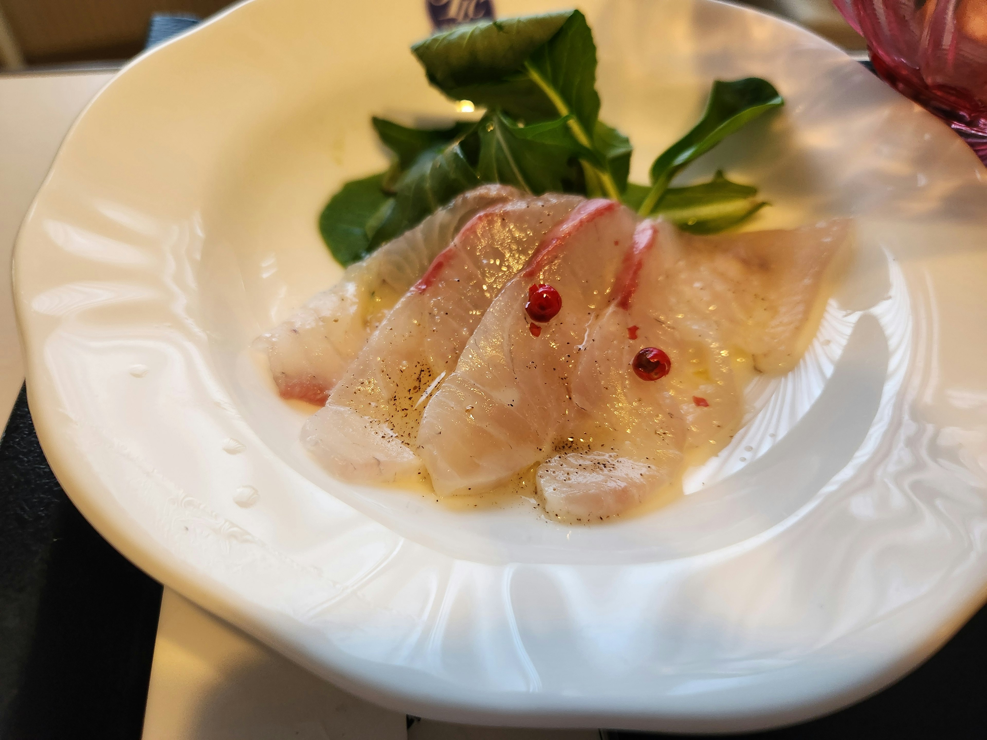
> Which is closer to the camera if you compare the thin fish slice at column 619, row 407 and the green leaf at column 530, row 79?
thin fish slice
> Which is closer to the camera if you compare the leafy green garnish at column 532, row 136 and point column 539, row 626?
point column 539, row 626
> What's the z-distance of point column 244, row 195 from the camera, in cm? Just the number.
15.2
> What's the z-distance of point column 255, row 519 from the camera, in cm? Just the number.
9.8
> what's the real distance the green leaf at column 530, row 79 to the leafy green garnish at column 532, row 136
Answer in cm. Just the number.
1.5
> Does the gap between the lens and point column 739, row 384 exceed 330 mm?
no
